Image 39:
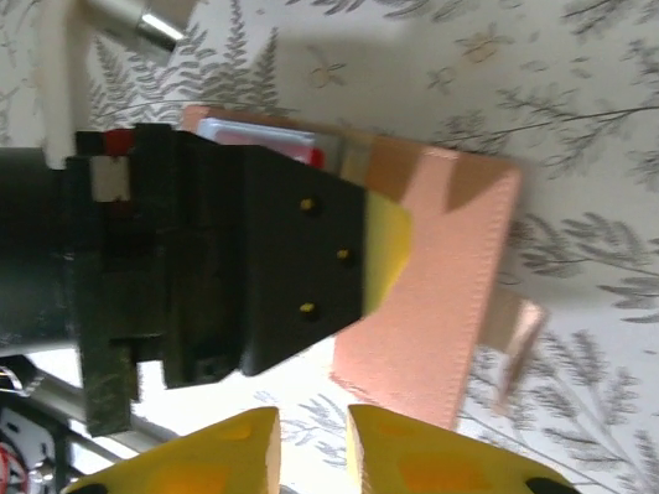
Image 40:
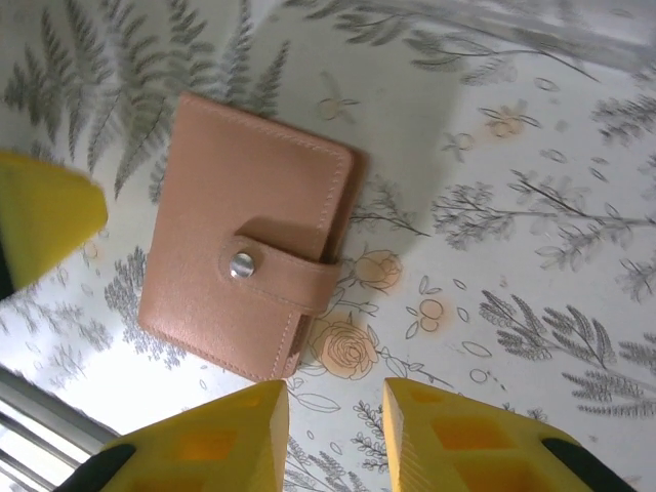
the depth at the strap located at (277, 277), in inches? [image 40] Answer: 5.9
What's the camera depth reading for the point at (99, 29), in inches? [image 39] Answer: 4.4
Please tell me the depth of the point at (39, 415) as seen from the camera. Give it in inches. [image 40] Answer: 9.7
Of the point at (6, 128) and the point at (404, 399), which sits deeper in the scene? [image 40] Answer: point at (6, 128)
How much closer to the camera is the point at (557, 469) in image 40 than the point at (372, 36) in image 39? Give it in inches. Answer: 5.3
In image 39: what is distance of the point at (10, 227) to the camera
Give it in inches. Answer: 4.2
